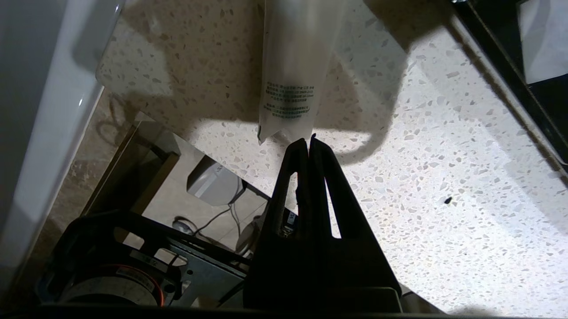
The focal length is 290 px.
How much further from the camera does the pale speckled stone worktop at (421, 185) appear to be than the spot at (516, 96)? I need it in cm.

5.0 centimeters

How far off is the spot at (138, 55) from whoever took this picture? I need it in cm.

16.1 centimeters

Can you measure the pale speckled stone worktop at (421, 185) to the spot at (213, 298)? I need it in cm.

26.9 centimeters

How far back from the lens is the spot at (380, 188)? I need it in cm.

19.9 centimeters

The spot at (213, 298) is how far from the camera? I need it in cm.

33.9 centimeters

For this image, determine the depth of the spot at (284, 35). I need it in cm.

13.3 centimeters

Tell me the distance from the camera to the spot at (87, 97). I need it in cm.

47.6 centimeters

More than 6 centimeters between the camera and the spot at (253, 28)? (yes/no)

Yes

